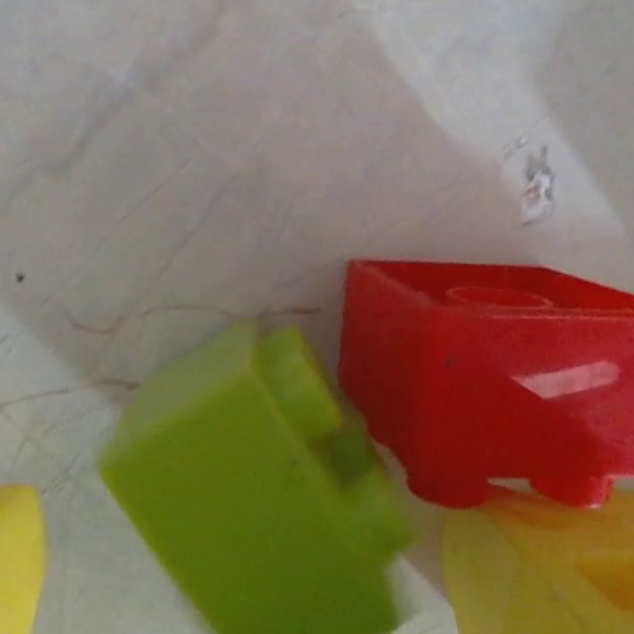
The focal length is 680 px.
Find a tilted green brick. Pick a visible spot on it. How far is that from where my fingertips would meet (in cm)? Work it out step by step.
Where the fingertips would meet: pixel (242, 520), depth ≈ 9.3 cm
Tilted green brick: pixel (256, 521), depth ≈ 7.2 cm
Ahead = object depth - fingertip depth = 7.2 - 9.3 = -2.1 cm
Right of the fingertips ≈ 0.1 cm
Down from the fingertips ≈ -0.8 cm
Straight-line distance = sqrt(ahead^2 + right^2 + down^2) = sqrt((-2.1)^2 + 0.1^2 + (-0.8)^2) = 2.2 cm
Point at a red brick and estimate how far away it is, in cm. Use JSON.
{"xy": [513, 393], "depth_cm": 7.2}
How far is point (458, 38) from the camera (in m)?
0.10
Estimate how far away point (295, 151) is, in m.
0.10
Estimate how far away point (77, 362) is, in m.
0.10
